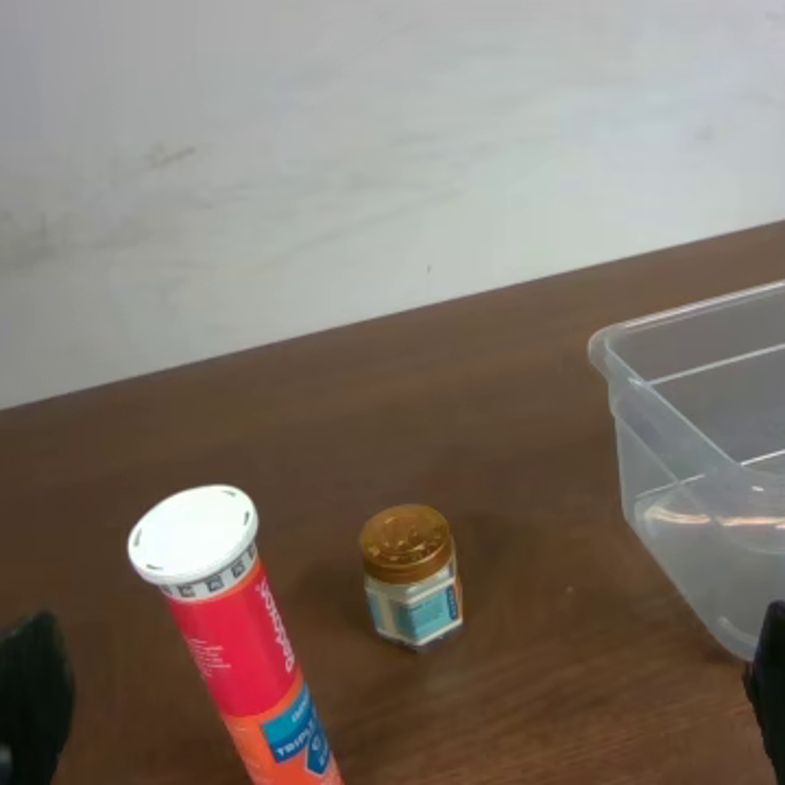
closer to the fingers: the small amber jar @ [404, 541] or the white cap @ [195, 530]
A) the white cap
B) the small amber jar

A

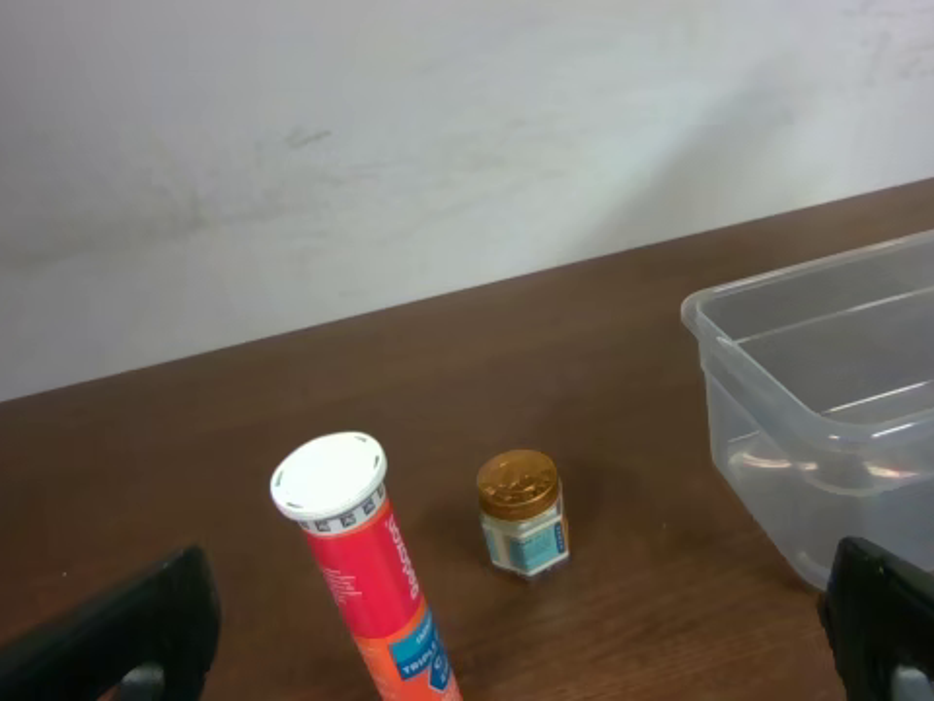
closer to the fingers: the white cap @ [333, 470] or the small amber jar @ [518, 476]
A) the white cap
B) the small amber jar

A

